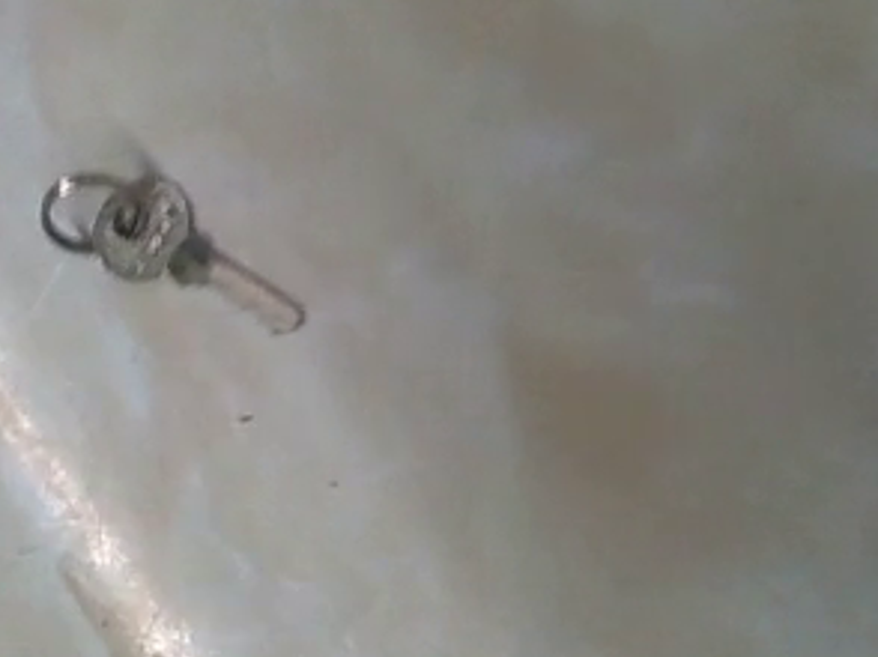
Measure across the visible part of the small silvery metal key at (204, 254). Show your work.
Actual size ≈ 4.3 cm
Edges: (60, 178), (305, 308)
Apparent size = √((305 - 60)² + (308 - 178)²) = 277 px
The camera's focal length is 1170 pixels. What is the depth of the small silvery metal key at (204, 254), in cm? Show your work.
Depth = focal length × actual size / apparent size = 1170 × 4.3 / 277 = 18.2 cm
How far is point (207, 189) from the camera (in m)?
0.176
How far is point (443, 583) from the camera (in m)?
0.175
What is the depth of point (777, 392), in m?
0.166
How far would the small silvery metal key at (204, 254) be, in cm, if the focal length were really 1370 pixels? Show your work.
Depth = focal length × actual size / apparent size = 1370 × 4.3 / 277 = 21.3 cm
